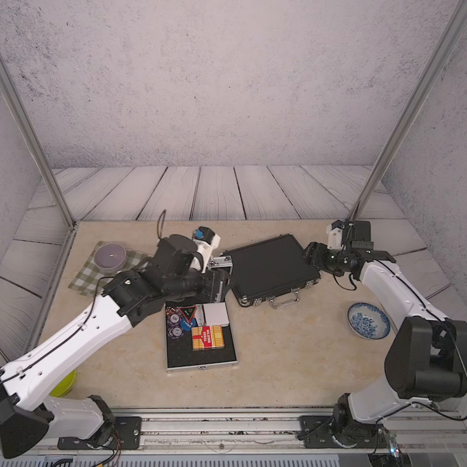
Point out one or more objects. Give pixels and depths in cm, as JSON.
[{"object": "blue white patterned bowl", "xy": [362, 320], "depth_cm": 93.4}, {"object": "aluminium front rail", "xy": [211, 434], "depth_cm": 75.7}]
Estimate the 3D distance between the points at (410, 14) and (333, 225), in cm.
55.0
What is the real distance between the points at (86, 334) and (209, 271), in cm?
25.5
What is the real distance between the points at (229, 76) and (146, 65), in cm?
23.4
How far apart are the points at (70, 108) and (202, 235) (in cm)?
64.4
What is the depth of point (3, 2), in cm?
71.8
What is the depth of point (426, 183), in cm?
87.1
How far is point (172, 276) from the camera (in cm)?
52.3
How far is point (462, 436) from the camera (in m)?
0.747
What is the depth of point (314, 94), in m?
0.889
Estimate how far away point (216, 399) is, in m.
0.805
